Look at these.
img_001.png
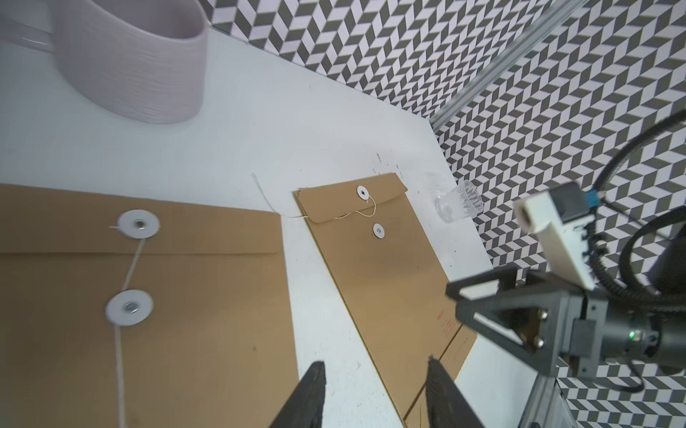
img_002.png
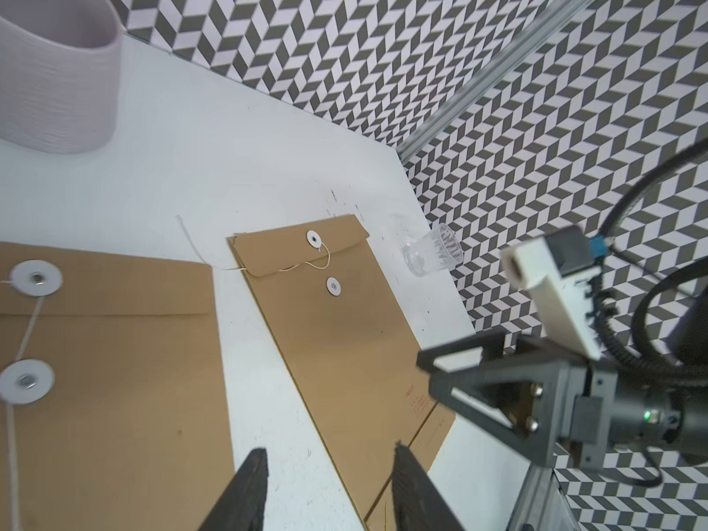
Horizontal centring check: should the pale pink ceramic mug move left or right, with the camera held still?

right

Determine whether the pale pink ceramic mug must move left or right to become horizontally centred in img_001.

right

